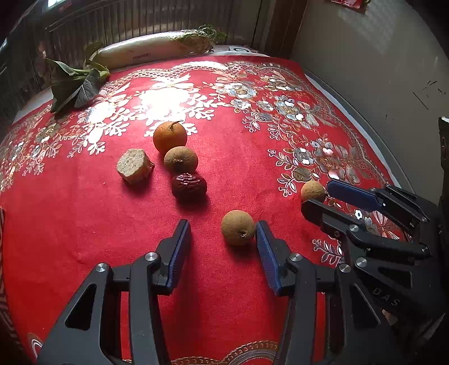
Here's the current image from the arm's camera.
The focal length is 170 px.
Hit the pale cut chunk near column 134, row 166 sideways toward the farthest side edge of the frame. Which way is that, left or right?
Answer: right
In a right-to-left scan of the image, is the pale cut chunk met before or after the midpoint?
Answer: after
